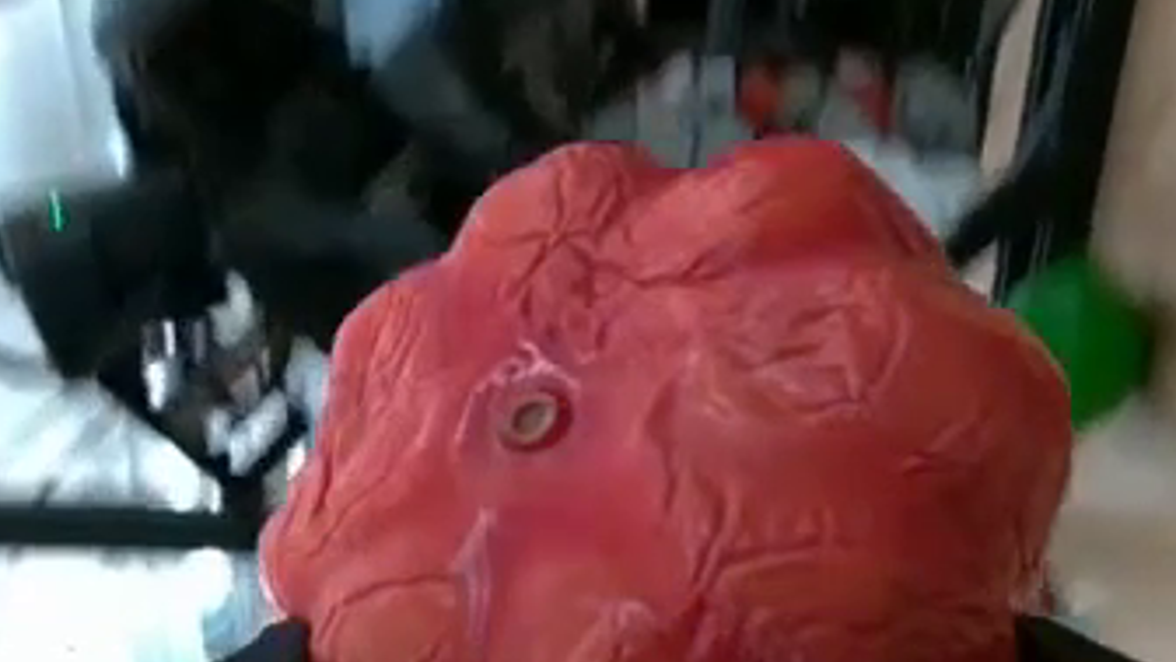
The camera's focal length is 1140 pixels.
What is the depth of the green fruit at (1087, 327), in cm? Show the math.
Physical size ≈ 7.0 cm
Edges: (1052, 263), (1126, 398)
Size in the image = √((1126 - 1052)² + (398 - 263)²) = 154 px
Depth = focal length · physical size / size in the image = 1140 · 7.0 / 154 = 51.8 cm
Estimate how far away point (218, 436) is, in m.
0.309
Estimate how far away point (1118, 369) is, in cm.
50.5
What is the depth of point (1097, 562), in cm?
58.1
